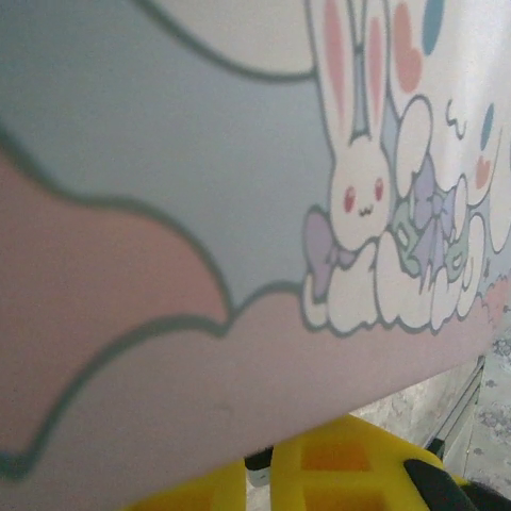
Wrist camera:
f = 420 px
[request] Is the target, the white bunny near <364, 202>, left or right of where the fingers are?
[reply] It's right for the white bunny near <364, 202>.
